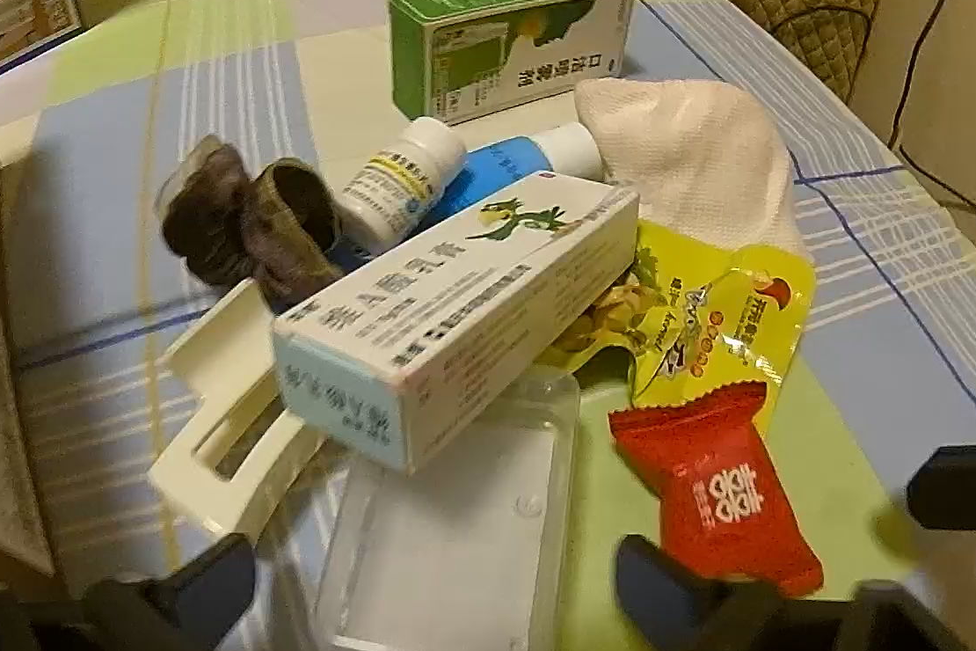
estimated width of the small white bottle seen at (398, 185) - 2.5 centimeters
